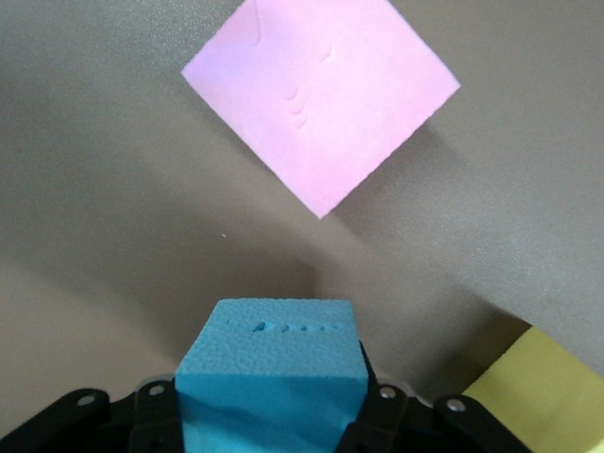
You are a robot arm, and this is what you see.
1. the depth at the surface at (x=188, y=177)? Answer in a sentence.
In this image, the depth of the surface at (x=188, y=177) is roughly 7.0 inches.
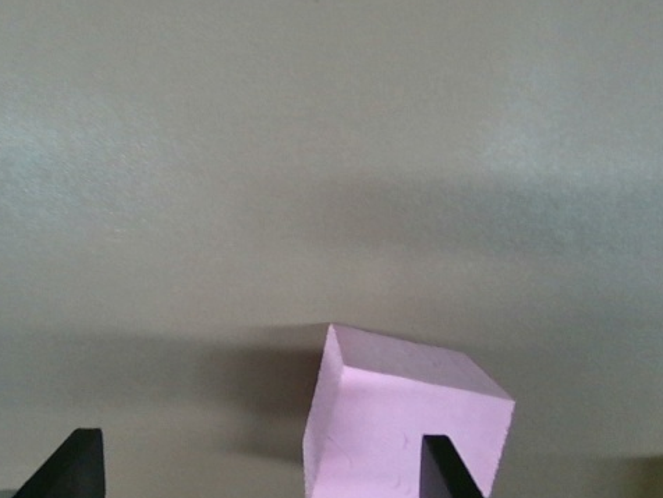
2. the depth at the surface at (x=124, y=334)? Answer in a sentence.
In this image, the depth of the surface at (x=124, y=334) is roughly 9.4 inches.
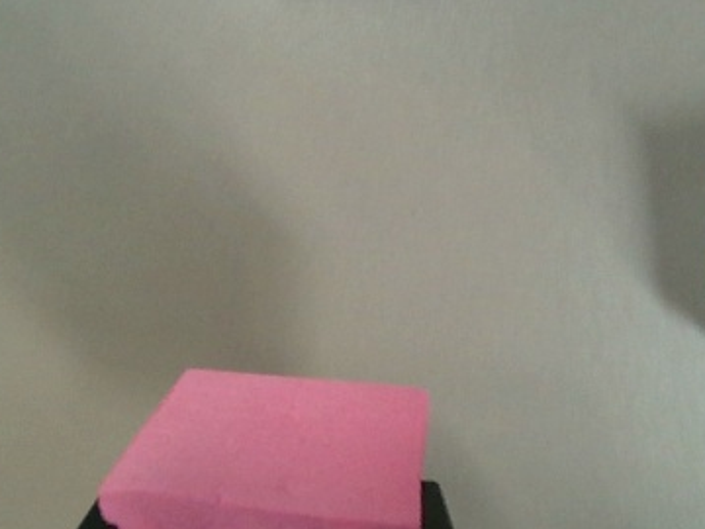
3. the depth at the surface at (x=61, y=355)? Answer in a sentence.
In this image, the depth of the surface at (x=61, y=355) is roughly 10.9 inches.
